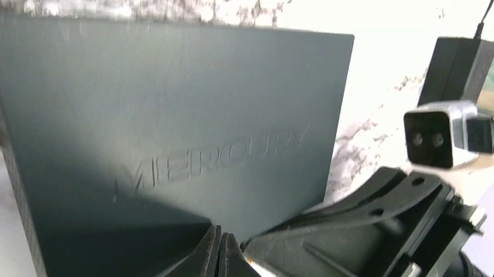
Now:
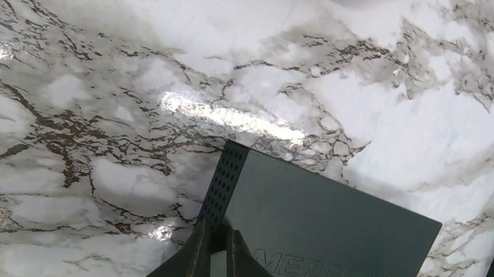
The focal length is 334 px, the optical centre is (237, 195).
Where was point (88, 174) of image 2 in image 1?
out of view
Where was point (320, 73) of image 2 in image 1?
out of view
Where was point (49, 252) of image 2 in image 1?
out of view
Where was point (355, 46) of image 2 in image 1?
out of view
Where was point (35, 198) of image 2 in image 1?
out of view
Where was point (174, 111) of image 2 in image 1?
out of view
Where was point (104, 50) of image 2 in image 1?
out of view
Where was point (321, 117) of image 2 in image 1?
out of view
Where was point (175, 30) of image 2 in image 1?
out of view
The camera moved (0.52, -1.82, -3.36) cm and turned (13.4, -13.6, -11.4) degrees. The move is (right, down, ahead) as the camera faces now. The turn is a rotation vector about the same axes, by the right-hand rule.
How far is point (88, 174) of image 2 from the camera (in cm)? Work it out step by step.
Same point in image 1: out of view, so can't triangulate
Estimated depth ≈ 14.1 cm
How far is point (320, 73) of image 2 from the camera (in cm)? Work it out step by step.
Same point in image 1: out of view, so can't triangulate
Estimated depth ≈ 17.4 cm
